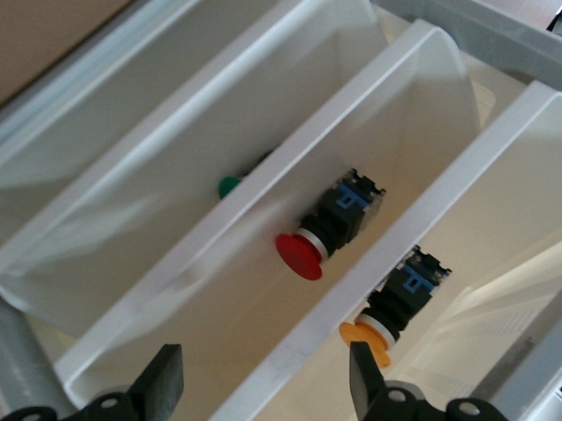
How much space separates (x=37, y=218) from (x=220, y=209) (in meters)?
0.096

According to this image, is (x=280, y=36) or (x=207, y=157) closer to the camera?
(x=280, y=36)

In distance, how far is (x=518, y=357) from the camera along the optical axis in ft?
0.431

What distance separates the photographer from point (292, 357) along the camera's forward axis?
146mm

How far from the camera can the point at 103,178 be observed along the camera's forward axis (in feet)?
0.623

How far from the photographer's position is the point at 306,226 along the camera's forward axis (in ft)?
0.752

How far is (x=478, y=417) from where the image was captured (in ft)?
0.308

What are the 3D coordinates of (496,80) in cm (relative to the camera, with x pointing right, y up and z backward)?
(11.5, 6.9, -19.0)

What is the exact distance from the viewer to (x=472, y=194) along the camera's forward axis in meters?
0.249

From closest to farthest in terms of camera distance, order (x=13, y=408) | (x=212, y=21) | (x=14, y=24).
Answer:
(x=13, y=408), (x=14, y=24), (x=212, y=21)

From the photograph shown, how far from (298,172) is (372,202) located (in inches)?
2.48

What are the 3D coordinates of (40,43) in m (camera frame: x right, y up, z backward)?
(-0.140, 0.097, -0.216)

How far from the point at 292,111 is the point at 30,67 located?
0.161m

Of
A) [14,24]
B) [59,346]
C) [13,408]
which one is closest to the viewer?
[13,408]

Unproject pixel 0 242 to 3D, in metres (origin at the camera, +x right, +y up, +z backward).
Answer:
(-0.165, -0.019, -0.215)

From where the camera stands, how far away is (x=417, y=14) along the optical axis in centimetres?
19.7

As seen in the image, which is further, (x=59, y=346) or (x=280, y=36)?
(x=280, y=36)

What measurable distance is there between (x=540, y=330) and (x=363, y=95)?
13.0 cm

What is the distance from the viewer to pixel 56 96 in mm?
224

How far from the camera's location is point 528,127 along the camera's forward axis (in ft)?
0.612

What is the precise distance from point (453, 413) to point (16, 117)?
262 mm

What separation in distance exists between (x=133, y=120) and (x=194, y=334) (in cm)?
15.0

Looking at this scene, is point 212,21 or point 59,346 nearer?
point 59,346
